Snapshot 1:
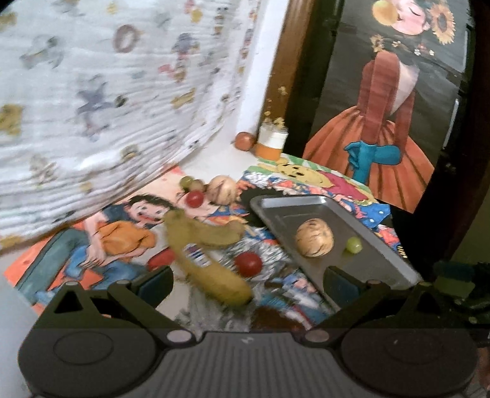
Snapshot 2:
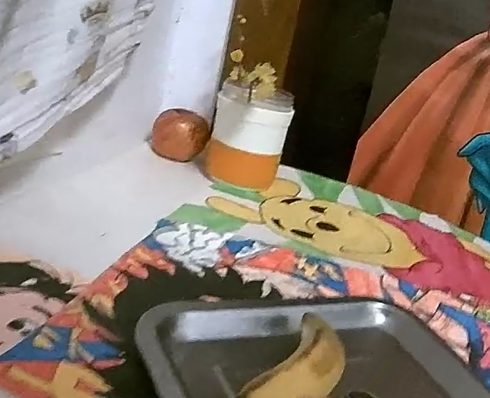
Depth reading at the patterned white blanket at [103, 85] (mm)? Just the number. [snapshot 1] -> 200
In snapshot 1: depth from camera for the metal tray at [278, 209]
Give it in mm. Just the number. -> 433
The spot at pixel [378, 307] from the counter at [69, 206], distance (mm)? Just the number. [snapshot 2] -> 264
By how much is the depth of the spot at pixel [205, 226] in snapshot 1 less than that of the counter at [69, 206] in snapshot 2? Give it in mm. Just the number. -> 179
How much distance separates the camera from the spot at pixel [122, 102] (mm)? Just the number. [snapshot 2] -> 603
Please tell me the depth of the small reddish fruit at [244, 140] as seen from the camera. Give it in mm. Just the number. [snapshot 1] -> 719
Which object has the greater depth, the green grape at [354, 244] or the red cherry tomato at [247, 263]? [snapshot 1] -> green grape
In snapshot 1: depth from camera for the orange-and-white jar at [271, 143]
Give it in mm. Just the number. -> 675
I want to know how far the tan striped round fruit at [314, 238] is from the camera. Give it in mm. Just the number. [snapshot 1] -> 301
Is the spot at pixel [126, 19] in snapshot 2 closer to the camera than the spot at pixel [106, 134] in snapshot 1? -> no
